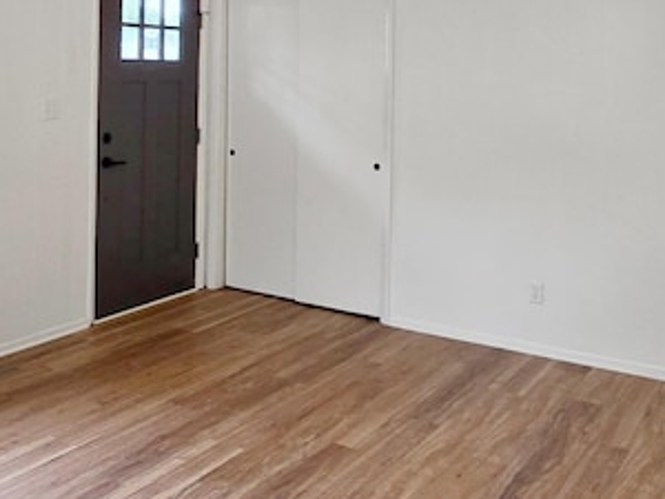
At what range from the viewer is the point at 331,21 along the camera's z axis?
5.14 metres

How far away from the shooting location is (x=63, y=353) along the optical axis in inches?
177

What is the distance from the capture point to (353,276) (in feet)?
17.5

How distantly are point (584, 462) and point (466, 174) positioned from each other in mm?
1814

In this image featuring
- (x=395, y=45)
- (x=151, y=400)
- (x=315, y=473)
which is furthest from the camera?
(x=395, y=45)

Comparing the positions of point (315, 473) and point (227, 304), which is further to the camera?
point (227, 304)

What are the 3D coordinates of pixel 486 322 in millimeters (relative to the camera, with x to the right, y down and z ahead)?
(833, 384, 4866)

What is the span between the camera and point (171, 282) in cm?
552

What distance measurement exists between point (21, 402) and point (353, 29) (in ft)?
8.90

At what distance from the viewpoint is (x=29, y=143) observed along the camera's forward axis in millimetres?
4432

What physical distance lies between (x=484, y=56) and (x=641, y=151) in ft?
3.13

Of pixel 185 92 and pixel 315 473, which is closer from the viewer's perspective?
pixel 315 473

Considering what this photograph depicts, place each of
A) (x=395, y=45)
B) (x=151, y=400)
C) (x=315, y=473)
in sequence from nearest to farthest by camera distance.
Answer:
(x=315, y=473) → (x=151, y=400) → (x=395, y=45)

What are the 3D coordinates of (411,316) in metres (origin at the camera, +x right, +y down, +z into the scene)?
(0.45, 0.37, 5.11)

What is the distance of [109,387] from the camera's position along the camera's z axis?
4081 millimetres

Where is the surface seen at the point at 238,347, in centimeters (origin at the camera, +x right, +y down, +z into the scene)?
(-49, 50, 470)

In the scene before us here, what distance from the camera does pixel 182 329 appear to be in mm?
4965

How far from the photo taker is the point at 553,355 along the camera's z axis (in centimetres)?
467

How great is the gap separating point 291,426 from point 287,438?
0.36 feet

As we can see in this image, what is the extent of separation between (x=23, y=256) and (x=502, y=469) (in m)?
2.58

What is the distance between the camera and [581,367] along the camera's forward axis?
14.9 feet

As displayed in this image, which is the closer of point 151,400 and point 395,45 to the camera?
point 151,400

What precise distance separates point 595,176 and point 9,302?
301 cm
